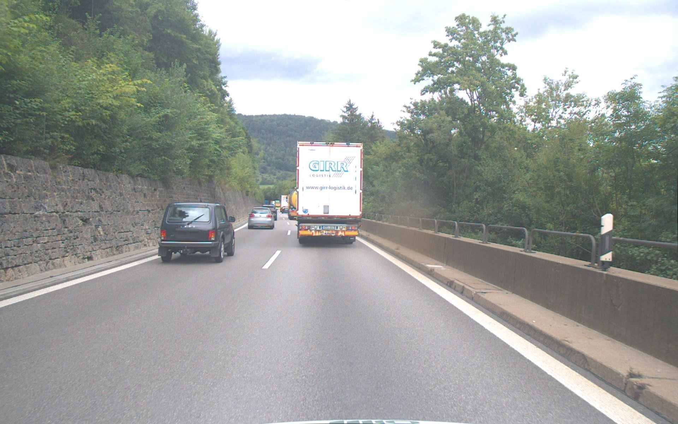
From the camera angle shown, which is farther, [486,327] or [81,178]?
[81,178]

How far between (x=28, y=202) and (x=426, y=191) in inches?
1259

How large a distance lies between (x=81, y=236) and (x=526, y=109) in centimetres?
2708

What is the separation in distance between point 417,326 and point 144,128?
53.5ft

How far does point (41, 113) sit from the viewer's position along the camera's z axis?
12742 mm

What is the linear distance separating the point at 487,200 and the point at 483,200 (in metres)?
0.45

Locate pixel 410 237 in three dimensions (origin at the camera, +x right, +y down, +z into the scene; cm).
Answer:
(242, 101, 2093)

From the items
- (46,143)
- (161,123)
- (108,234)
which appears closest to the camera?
(46,143)

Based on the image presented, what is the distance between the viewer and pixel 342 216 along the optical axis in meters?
21.5

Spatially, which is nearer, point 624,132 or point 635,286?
point 635,286

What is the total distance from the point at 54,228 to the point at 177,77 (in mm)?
12731

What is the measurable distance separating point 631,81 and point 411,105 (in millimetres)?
25474

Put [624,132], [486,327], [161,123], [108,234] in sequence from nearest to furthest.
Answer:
[486,327] < [624,132] < [108,234] < [161,123]

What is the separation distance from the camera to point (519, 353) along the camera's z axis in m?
6.24

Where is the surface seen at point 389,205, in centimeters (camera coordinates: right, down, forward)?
(451, -30, 5757)

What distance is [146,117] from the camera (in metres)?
22.2

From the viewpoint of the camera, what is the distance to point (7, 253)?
10.9m

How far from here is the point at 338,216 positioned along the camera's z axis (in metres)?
21.5

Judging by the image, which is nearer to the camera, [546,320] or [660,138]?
[546,320]

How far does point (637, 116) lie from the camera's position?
1533 centimetres

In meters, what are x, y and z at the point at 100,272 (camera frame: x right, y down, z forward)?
(-5.73, 1.43, 13.41)

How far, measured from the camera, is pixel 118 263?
1543 cm

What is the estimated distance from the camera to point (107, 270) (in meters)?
13.8
